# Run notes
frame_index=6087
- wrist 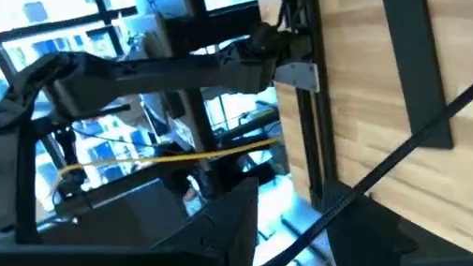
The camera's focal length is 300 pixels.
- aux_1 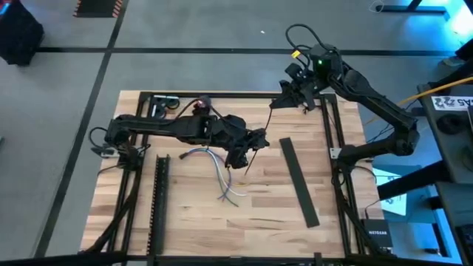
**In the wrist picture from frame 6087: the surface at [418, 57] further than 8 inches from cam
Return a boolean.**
True

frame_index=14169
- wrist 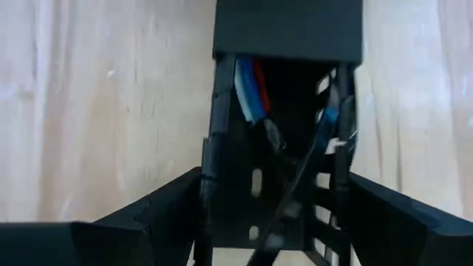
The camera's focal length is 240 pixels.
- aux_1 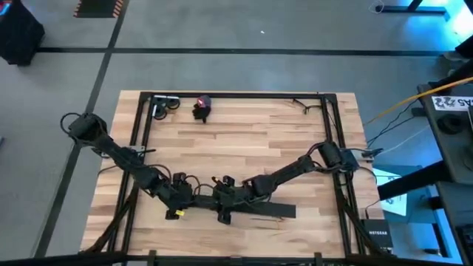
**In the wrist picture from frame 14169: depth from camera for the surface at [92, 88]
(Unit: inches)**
4.5

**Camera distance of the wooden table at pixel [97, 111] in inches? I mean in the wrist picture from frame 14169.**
4.4

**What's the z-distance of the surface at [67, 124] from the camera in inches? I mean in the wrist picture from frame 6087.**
16.8

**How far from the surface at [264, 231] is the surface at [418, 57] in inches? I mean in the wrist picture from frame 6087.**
154.8

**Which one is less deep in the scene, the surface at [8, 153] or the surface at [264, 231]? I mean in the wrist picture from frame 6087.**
surface at [8, 153]

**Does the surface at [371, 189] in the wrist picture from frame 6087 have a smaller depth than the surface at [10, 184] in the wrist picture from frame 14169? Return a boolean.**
False

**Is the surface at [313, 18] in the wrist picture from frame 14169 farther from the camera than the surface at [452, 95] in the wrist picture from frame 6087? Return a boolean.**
False

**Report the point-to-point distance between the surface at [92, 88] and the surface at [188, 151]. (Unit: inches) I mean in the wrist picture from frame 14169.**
2.1

